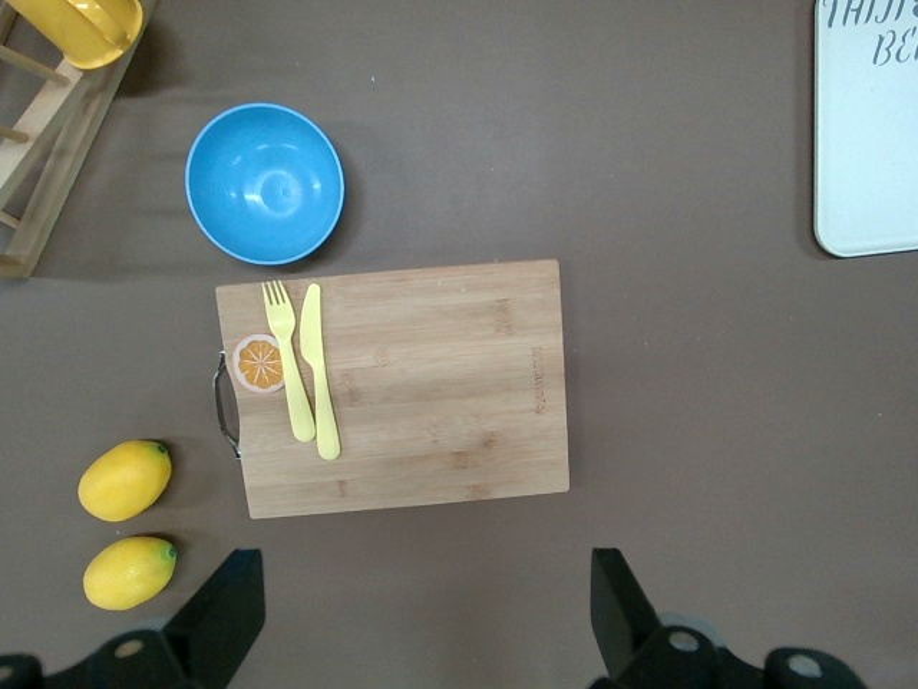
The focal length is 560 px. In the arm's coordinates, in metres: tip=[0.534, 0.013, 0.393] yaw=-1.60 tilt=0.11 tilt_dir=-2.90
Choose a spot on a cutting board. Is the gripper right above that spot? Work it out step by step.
Cutting board: at (445, 358)
Where the gripper would land: (441, 339)
Offset right in the image ~ 0.004 m
Offset up in the image ~ -0.018 m
Image right, in the arm's axes = (cos(yaw), sin(yaw)) = (cos(-1.60), sin(-1.60)) = (-0.029, -1.000)
Image up, in the arm's axes = (-sin(yaw), cos(yaw)) = (1.000, -0.029)
Move = offset right * image right + offset up * image up = 0.004 * (-0.029, -1.000) + (-0.018) * (1.000, -0.029) = (-0.018, -0.003) m
Goal = tip + move = (0.534, 0.013) + (-0.018, -0.003) = (0.516, 0.010) m
Length of the move = sqrt((-0.018)**2 + (-0.003)**2) = 0.018 m
Lined up (within 0.02 m)? 0.018 < 0.02, so yes
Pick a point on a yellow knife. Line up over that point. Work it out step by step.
Yellow knife: at (310, 319)
Where the gripper would land: (441, 339)
Offset right in the image ~ -0.124 m
Offset up in the image ~ 0.024 m
Image right, in the arm's axes = (cos(yaw), sin(yaw)) = (cos(-1.60), sin(-1.60)) = (-0.029, -1.000)
Image up, in the arm's axes = (-sin(yaw), cos(yaw)) = (1.000, -0.029)
Move = offset right * image right + offset up * image up = -0.124 * (-0.029, -1.000) + 0.024 * (1.000, -0.029) = (0.028, 0.123) m
Goal = tip + move = (0.534, 0.013) + (0.028, 0.123) = (0.562, 0.136) m
Length of the move = sqrt(0.028**2 + 0.123**2) = 0.126 m
Lined up to begin with (within 0.02 m)? 0.126 >= 0.02, so no
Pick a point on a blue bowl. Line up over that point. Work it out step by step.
Blue bowl: at (263, 171)
Where the gripper would land: (441, 339)
Offset right in the image ~ -0.159 m
Offset up in the image ~ 0.161 m
Image right, in the arm's axes = (cos(yaw), sin(yaw)) = (cos(-1.60), sin(-1.60)) = (-0.029, -1.000)
Image up, in the arm's axes = (-sin(yaw), cos(yaw)) = (1.000, -0.029)
Move = offset right * image right + offset up * image up = -0.159 * (-0.029, -1.000) + 0.161 * (1.000, -0.029) = (0.166, 0.154) m
Goal = tip + move = (0.534, 0.013) + (0.166, 0.154) = (0.700, 0.167) m
Length of the move = sqrt(0.166**2 + 0.154**2) = 0.226 m
Lined up to begin with (within 0.02 m)? 0.226 >= 0.02, so no
